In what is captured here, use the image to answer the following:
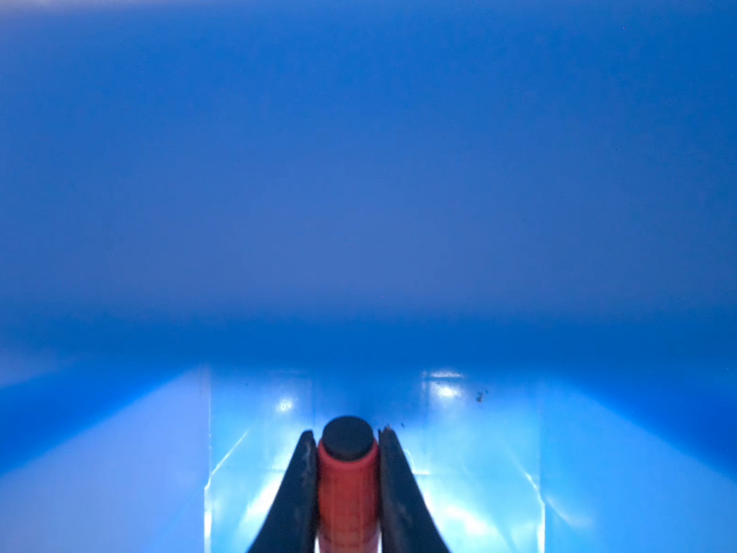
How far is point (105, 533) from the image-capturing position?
2.89 inches

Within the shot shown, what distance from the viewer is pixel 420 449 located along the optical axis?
120 millimetres

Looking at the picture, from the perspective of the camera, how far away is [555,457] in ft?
0.37

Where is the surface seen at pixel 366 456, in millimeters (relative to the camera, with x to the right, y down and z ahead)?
(-1, 42, 79)

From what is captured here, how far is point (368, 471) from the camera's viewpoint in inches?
2.97

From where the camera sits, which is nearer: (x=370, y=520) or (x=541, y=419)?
(x=370, y=520)

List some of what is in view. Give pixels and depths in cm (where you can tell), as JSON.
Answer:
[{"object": "screwdriver", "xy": [347, 489], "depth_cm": 7.3}, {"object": "bin", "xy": [348, 191]}]

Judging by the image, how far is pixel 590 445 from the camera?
0.10 meters

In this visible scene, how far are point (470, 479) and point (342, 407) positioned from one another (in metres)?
0.05

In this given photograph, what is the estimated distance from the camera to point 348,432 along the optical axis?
0.08 meters

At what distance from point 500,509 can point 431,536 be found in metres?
0.08

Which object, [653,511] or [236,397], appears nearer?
[653,511]

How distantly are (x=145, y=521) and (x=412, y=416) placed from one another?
8.8 centimetres

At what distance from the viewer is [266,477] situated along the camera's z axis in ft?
0.39

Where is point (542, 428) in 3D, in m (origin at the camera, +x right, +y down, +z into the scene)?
(0.063, 0.052, 0.119)

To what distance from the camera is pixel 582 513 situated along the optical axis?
0.329ft

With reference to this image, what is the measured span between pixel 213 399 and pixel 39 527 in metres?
0.06

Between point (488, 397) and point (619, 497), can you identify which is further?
point (488, 397)
